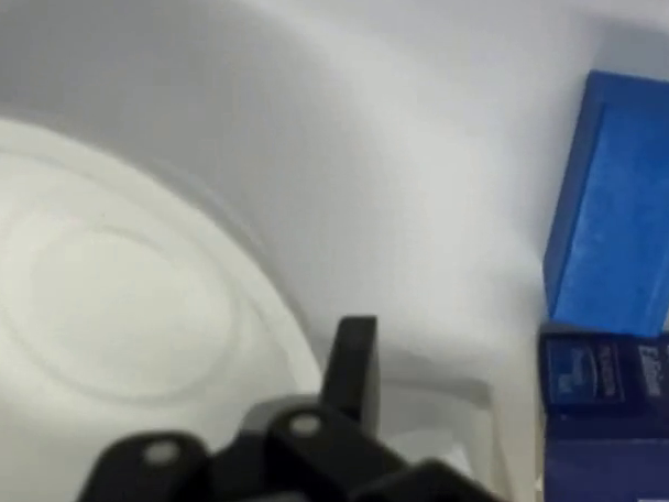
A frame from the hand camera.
Query: Give me the range from the camera to the white bowl @ x=105, y=320. I need it in metres. Answer in JSON.
Result: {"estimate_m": 0.261}
Query: Give me the range from the camera to the spot at x=164, y=161. I need it in metres. Answer in JSON.
Result: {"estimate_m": 0.246}
Query: Give me the range from the camera to the spot at x=184, y=19. I need it in metres. Answer in JSON.
Result: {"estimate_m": 0.227}
